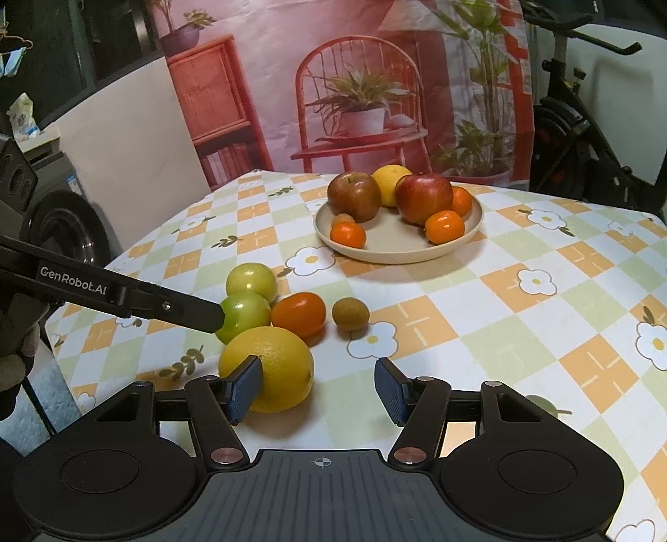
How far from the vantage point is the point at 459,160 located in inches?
38.44

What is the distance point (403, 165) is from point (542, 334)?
90.3cm

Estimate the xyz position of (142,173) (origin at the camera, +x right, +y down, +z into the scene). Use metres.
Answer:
(-0.750, -0.497, 1.095)

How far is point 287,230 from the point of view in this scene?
1.342ft

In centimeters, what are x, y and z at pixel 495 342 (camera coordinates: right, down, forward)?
(12.8, 3.7, 20.0)

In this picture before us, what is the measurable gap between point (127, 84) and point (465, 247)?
4.347ft

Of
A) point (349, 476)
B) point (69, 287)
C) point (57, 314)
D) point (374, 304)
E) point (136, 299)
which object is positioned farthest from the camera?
point (57, 314)

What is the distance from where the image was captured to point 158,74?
867 mm

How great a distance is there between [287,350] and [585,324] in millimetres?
233

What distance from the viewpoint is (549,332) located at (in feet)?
0.622

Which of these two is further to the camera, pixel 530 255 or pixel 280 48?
pixel 280 48

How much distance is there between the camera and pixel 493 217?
0.334m

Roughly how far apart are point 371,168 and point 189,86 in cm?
63.3

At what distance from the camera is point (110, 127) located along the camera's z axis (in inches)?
36.92

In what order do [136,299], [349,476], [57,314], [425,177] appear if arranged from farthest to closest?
[57,314], [425,177], [136,299], [349,476]

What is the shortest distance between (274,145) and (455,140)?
2.040 ft

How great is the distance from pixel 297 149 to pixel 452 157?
54.9 cm

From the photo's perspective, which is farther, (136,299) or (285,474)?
(136,299)

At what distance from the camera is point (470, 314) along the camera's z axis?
22.7 cm

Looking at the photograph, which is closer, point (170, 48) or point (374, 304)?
point (374, 304)

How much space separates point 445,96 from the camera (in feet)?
2.719

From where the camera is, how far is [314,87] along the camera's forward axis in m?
0.777

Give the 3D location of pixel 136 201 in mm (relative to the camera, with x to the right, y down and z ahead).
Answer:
(-804, -392, 1158)
